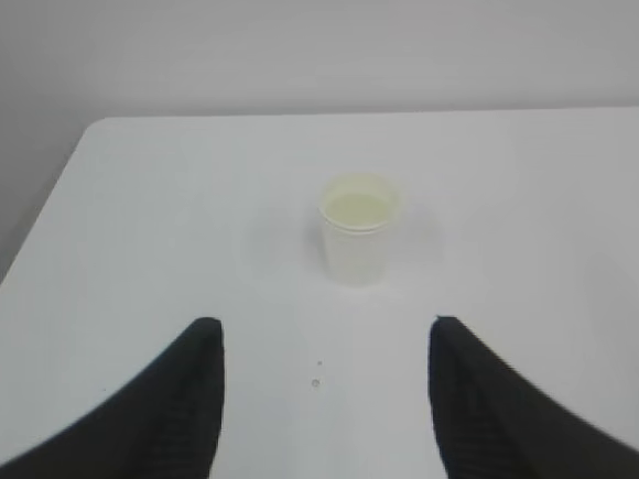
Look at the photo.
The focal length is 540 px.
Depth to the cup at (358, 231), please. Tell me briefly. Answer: From the lens, the cup at (358, 231) is about 42.0 cm away.
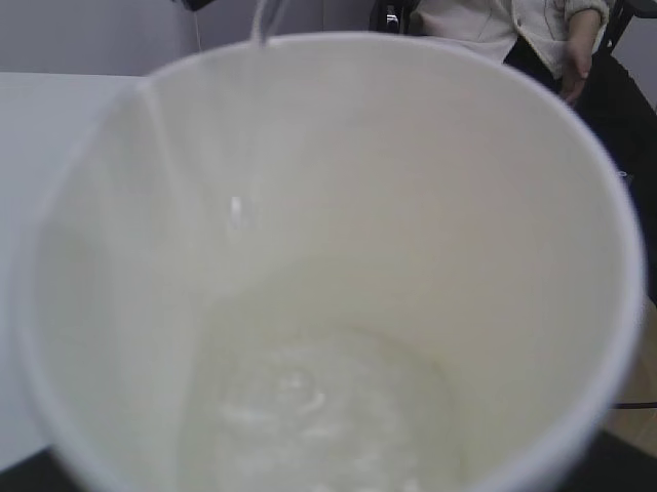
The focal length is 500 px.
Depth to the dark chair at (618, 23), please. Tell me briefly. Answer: From the lens, the dark chair at (618, 23) is about 103.5 cm away.
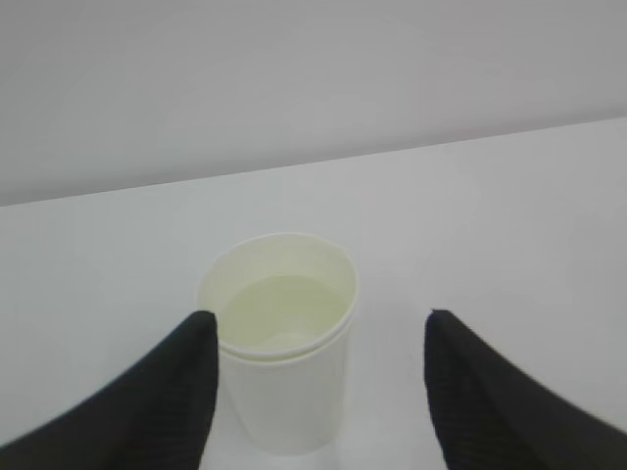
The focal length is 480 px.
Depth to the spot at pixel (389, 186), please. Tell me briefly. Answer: From the lens, the spot at pixel (389, 186) is about 42.5 cm away.
